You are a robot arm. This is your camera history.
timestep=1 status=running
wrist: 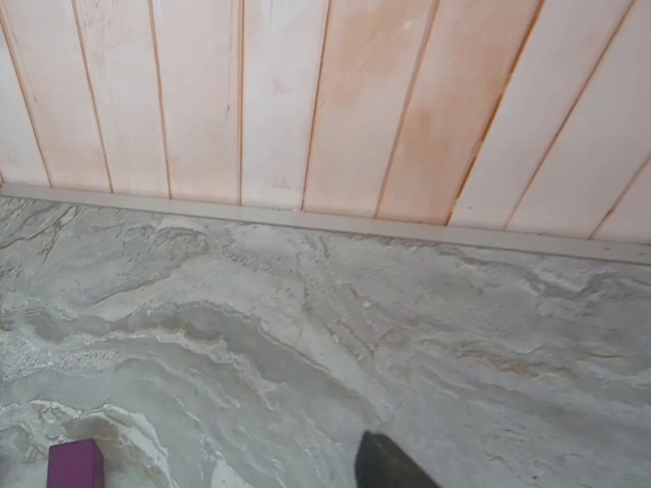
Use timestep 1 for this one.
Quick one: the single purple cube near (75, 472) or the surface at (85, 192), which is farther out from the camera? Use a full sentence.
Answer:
Checking the surface at (85, 192) against the single purple cube near (75, 472), the farther from the camera turns out to be the surface at (85, 192).
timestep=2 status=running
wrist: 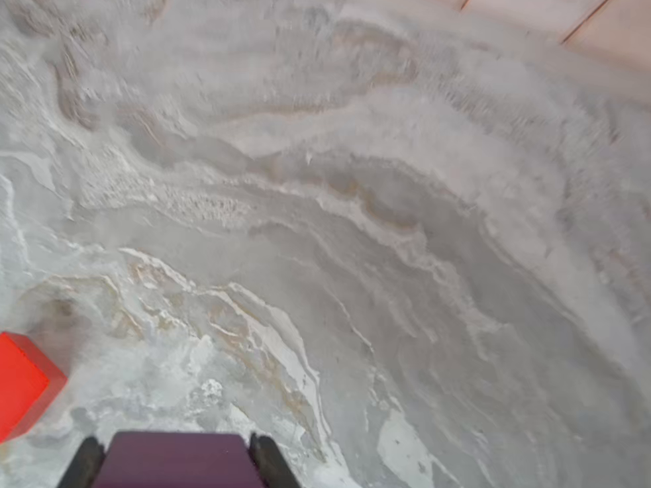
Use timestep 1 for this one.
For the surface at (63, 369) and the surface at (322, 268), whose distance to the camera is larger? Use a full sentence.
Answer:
Of the surface at (63, 369) and the surface at (322, 268), the one farther from the camera is the surface at (322, 268).
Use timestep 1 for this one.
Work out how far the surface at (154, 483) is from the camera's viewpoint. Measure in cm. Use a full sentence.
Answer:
In camera coordinates, the surface at (154, 483) has a depth of 28.5 cm.
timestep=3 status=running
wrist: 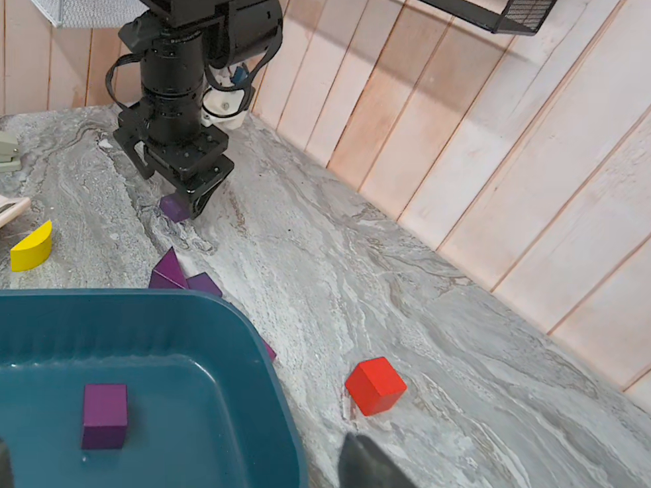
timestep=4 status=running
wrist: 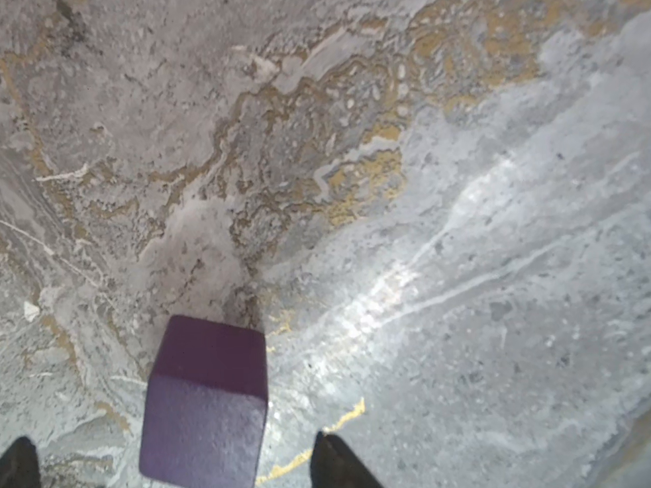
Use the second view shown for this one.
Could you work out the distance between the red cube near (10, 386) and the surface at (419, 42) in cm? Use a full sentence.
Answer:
The vector from the red cube near (10, 386) to the surface at (419, 42) has a length of 27.0 cm.
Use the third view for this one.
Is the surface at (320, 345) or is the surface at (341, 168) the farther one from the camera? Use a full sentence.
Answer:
Measured from the camera, the farther of the surface at (320, 345) and the surface at (341, 168) is the surface at (341, 168).
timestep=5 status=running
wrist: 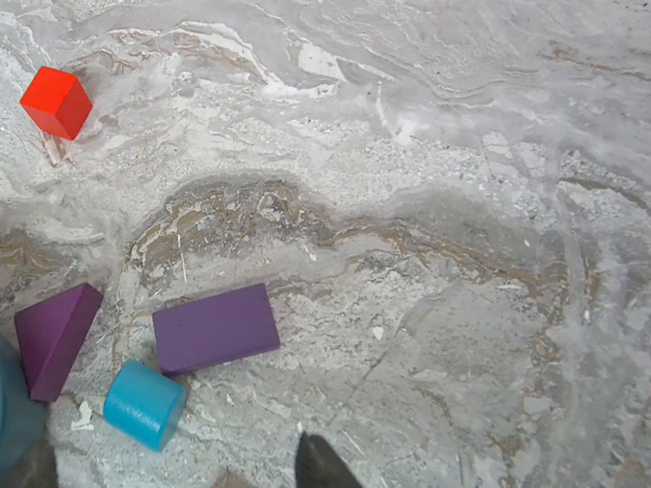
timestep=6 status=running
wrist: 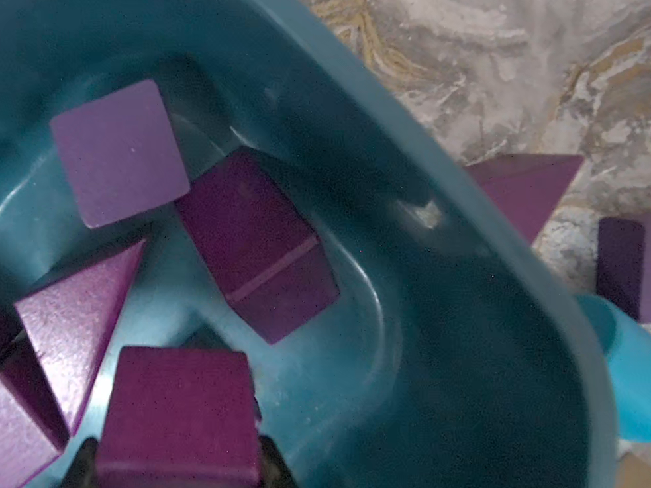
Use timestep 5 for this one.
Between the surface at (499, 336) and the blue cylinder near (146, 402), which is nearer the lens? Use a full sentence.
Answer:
Between the blue cylinder near (146, 402) and the surface at (499, 336), the one that comes first in depth is the blue cylinder near (146, 402).
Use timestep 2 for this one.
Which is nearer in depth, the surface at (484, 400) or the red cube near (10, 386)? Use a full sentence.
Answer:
When the surface at (484, 400) and the red cube near (10, 386) are compared by distance to the camera, the closer is the red cube near (10, 386).
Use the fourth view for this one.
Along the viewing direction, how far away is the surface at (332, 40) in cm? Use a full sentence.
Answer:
The camera's distance to the surface at (332, 40) comes out to 11.6 cm.
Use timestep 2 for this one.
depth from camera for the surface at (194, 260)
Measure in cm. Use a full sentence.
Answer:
Looking through the camera, the surface at (194, 260) is about 21.3 cm away.
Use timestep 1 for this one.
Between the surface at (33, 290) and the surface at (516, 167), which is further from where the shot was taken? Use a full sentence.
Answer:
Between the surface at (516, 167) and the surface at (33, 290), the greater distance from the camera belongs to the surface at (516, 167).
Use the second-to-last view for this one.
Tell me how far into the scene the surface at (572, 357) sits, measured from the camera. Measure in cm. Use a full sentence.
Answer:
The camera sees the surface at (572, 357) at a depth of 25.1 cm.
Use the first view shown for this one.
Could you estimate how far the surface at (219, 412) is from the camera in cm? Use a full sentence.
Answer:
In camera coordinates, the surface at (219, 412) has a depth of 32.1 cm.
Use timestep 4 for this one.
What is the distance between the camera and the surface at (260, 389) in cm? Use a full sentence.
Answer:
The range from the camera to the surface at (260, 389) is 11.2 cm.
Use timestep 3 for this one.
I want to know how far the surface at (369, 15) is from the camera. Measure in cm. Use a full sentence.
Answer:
The estimated depth of the surface at (369, 15) from the camera is 69.6 cm.
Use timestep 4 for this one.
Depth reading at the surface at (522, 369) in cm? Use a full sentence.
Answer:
Along the camera's viewing axis, the surface at (522, 369) is 14.9 cm out.
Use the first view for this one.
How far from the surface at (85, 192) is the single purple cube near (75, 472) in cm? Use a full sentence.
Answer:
The direct distance between the single purple cube near (75, 472) and the surface at (85, 192) works out to 28.5 cm.
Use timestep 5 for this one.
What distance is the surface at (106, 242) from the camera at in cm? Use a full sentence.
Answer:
The distance between the lens and the surface at (106, 242) is 24.3 cm.
